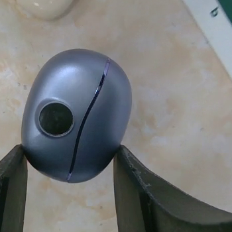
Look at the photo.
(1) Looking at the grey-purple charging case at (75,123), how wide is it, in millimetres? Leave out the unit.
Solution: 46
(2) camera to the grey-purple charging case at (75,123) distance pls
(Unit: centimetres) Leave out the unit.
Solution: 12.3
